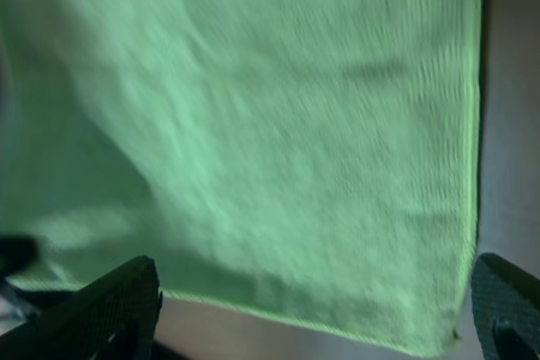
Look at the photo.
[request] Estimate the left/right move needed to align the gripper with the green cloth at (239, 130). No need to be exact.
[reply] left 4 cm
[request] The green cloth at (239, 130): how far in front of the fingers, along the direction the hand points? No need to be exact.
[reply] roughly 12 cm
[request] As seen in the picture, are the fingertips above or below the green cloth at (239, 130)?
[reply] below
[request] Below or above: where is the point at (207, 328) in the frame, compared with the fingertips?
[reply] below
